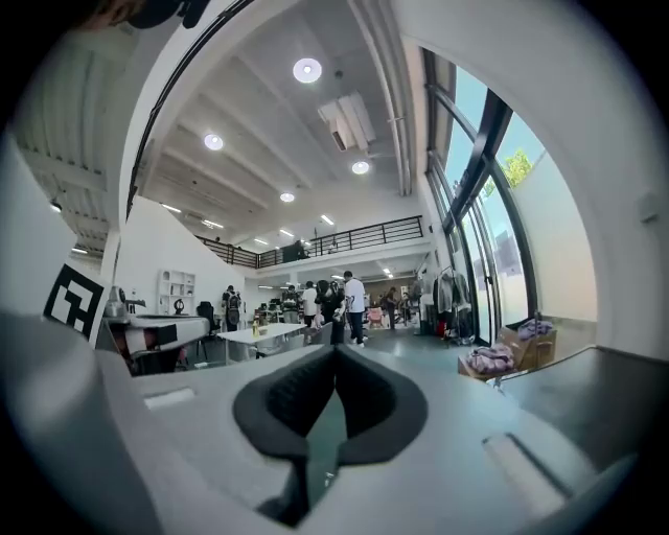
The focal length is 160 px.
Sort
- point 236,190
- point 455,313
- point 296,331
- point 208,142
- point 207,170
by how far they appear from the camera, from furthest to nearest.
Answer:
point 236,190
point 207,170
point 208,142
point 455,313
point 296,331

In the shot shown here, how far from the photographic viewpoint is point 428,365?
1901 millimetres

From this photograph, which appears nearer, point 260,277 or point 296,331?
point 296,331

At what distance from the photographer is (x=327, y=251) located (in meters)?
5.870

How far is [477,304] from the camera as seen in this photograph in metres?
2.205

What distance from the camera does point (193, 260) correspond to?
3.489 metres

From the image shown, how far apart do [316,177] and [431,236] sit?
4.377m

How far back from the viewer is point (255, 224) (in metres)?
6.669

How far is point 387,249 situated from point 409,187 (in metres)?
2.268

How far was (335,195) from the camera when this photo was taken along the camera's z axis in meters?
5.624

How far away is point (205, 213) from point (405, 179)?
8.185 metres

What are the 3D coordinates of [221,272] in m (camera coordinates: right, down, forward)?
(-3.584, 0.135, 4.355)

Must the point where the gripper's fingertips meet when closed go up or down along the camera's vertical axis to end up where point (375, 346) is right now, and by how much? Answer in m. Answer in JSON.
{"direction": "down", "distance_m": 1.642}

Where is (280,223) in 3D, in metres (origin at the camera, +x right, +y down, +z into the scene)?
(-2.231, -1.845, 6.179)

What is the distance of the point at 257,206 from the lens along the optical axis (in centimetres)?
616.7

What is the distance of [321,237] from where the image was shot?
5.978 metres

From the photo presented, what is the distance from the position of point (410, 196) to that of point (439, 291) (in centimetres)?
352.1

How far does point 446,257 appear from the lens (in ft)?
11.104

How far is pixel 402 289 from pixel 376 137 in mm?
4889

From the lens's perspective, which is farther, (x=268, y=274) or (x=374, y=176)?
(x=268, y=274)

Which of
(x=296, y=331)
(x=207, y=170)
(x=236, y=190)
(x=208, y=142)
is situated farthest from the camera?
(x=236, y=190)

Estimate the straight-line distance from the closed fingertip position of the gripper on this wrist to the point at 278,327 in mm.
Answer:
2251

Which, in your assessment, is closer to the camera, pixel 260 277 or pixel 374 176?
pixel 374 176

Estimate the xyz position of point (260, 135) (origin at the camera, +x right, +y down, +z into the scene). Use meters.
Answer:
(-2.067, -3.706, 3.402)

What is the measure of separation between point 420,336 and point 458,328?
116.1 cm

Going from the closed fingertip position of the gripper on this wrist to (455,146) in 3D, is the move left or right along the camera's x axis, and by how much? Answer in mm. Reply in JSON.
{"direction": "right", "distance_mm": 2081}

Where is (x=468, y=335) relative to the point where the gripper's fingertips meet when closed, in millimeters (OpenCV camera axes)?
(2395, 1163, 2086)
